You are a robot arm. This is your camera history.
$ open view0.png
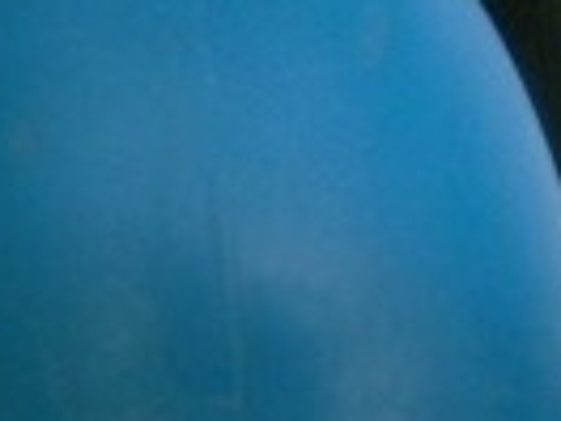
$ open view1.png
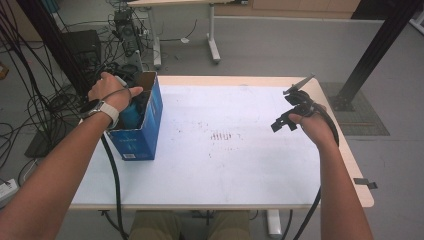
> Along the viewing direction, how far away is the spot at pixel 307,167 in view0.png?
~72 mm.
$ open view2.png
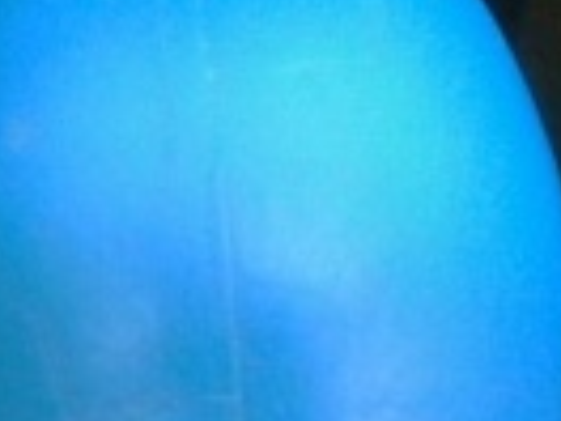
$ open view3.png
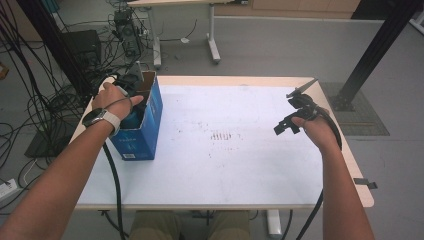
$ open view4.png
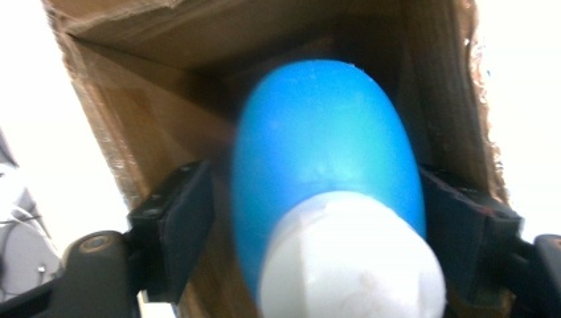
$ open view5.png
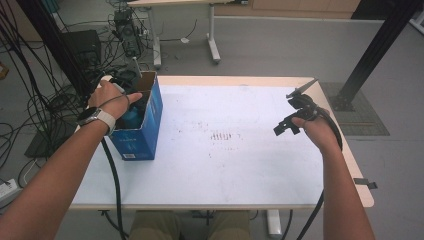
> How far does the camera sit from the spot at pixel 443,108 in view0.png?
~79 mm.
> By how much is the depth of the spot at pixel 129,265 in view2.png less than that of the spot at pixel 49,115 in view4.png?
196 mm.
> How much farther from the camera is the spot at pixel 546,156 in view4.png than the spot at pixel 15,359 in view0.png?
176 mm.
